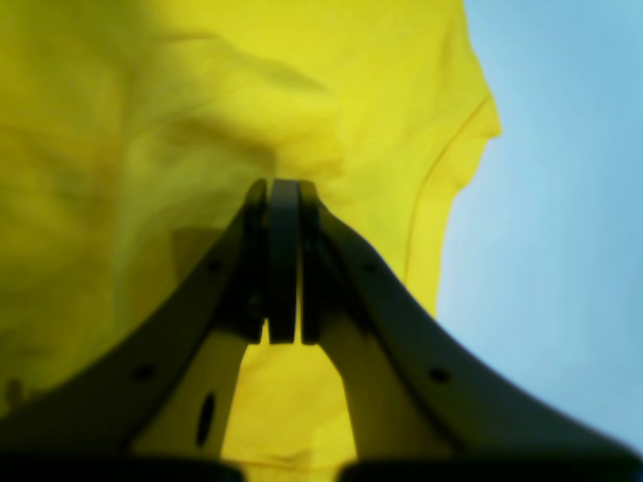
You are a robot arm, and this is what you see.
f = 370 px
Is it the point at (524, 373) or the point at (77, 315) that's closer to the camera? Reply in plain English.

Comparing the point at (524, 373) and the point at (77, 315), the smaller distance from the camera belongs to the point at (77, 315).

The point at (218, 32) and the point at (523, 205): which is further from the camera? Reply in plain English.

Checking the point at (218, 32) against the point at (523, 205), the farther from the camera turns out to be the point at (523, 205).

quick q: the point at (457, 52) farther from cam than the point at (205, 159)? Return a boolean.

True

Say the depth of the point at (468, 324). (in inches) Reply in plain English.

The z-distance from the camera to the point at (468, 324) is 7.1 inches.

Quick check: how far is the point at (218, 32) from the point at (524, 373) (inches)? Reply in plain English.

As the crow flies, the point at (218, 32) to the point at (524, 373) is 8.1 inches.

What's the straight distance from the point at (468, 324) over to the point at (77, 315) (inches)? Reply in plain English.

The distance from the point at (468, 324) to the point at (77, 315) is 6.5 inches.

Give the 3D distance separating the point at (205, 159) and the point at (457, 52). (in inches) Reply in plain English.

Between the point at (205, 159) and the point at (457, 52), the distance is 4.1 inches.

